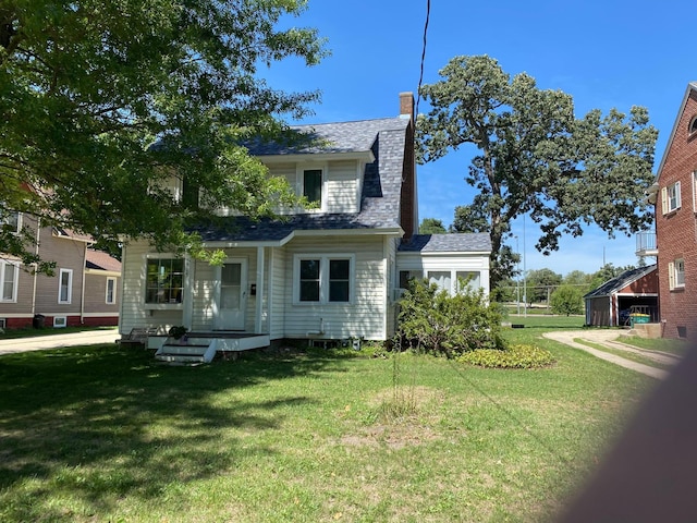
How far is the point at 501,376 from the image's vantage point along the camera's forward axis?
10453 millimetres

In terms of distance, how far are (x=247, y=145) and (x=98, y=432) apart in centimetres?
1233

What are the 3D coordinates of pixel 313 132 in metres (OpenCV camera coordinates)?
(-1.19, -4.34, 17.05)

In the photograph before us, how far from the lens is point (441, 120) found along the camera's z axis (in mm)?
31094

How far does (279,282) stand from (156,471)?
33.6 ft

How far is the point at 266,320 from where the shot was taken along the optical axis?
573 inches

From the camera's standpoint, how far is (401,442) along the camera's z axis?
18.9ft

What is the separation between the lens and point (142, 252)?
1602 centimetres

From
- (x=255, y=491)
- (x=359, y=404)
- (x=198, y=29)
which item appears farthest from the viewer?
(x=198, y=29)

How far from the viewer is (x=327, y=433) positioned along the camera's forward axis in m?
6.11

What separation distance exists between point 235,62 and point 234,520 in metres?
11.4

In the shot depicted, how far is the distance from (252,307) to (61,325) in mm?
16205

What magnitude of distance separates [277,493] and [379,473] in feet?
3.35

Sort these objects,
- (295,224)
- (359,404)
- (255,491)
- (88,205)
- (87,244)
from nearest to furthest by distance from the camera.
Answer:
1. (255,491)
2. (359,404)
3. (88,205)
4. (295,224)
5. (87,244)

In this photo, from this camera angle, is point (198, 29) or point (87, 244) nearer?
point (198, 29)

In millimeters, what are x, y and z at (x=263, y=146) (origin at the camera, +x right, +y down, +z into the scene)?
(-2796, -3757, 16562)

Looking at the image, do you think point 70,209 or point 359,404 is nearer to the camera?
point 359,404

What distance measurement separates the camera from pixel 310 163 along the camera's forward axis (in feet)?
51.4

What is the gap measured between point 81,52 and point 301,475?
23.7 feet

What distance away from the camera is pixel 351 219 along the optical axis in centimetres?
1503

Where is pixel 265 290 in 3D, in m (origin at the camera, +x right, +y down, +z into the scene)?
(-2.42, 0.84, 14.70)

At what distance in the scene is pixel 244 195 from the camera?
10.2 m

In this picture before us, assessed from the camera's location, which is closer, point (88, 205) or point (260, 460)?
point (260, 460)
